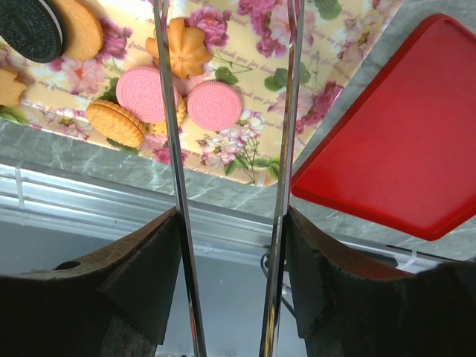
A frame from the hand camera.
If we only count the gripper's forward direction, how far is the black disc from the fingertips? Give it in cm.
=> 10.4 centimeters
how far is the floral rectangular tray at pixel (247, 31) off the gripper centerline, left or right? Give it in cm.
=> 0.7 centimeters to the right
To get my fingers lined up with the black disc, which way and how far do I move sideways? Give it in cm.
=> 12.6 centimeters to the left
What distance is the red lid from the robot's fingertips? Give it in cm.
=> 23.7 centimeters
